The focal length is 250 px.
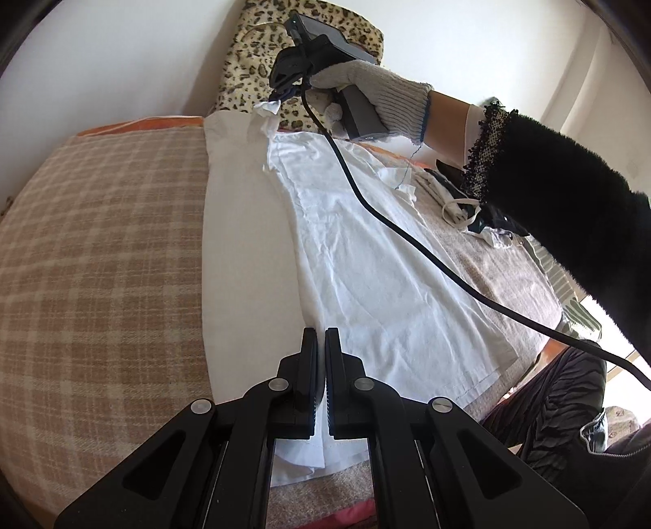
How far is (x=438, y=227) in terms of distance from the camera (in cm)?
40.8

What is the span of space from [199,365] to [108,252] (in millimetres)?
141

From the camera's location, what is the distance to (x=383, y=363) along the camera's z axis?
0.623 ft

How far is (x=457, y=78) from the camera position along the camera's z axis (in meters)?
0.563

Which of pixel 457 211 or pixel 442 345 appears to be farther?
pixel 457 211

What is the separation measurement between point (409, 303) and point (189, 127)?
478 mm

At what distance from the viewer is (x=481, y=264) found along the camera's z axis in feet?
1.257

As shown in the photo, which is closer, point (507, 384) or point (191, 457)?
point (191, 457)

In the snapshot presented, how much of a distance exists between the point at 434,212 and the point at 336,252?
29.1cm

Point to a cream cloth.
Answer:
(244,244)

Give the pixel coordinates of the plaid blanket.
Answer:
(102, 265)

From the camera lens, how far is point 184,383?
136 millimetres

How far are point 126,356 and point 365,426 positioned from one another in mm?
164

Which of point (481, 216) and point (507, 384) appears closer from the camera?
point (507, 384)

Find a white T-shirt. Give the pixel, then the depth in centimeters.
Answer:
(379,265), 27.0 centimeters

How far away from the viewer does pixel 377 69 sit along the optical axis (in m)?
0.171

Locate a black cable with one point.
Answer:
(405, 235)

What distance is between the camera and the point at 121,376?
0.387 ft

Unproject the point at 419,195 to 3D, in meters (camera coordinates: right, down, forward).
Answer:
(0.205, -0.158, 0.479)

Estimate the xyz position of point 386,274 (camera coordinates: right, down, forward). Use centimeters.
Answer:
(7.0, 0.4, 26.4)

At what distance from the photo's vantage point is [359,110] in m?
0.193
